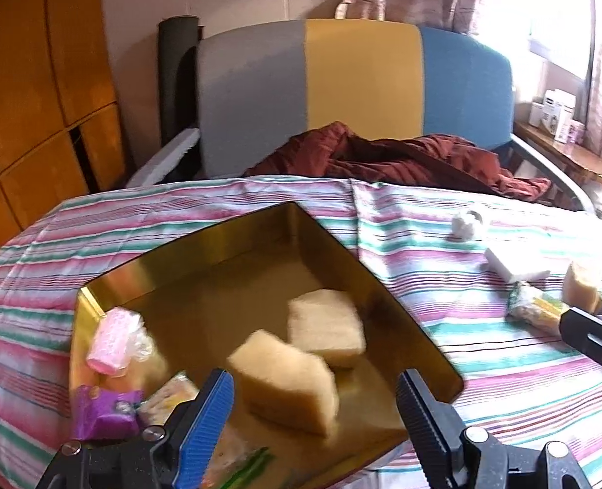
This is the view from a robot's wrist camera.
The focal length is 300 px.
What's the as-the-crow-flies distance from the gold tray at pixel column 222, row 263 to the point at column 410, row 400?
around 29.7 centimetres
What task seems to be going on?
Moving small items into or out of a box
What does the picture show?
A gripper is over a gold box holding tan blocks and small wrapped items, on a bed with a striped cover, with more small items lying beside the box.
